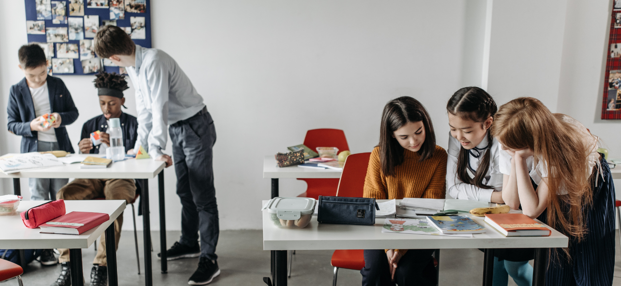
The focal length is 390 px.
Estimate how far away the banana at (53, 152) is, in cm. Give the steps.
Edges: (38, 152), (68, 152)
Physical size ≈ 19.3 cm
Apparent size = 68 - 38 = 30 px
Depth = focal length × physical size / apparent size = 390 × 19.3 / 30 = 250.9 cm
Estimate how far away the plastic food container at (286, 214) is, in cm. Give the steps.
Edges: (262, 209), (314, 210)
Physical size ≈ 17.5 cm
Apparent size = √((314 - 262)² + (210 - 209)²) = 52 px
Depth = focal length × physical size / apparent size = 390 × 17.5 / 52 = 131.2 cm
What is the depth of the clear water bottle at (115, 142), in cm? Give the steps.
Edges: (115, 117), (116, 161)
Physical size ≈ 27.2 cm
Apparent size = √((116 - 115)² + (161 - 117)²) = 44 px
Depth = focal length × physical size / apparent size = 390 × 27.2 / 44 = 241.1 cm
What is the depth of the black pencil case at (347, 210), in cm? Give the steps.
Edges: (318, 209), (375, 212)
Physical size ≈ 20.2 cm
Apparent size = √((375 - 318)² + (212 - 209)²) = 57 px
Depth = focal length × physical size / apparent size = 390 × 20.2 / 57 = 138.2 cm
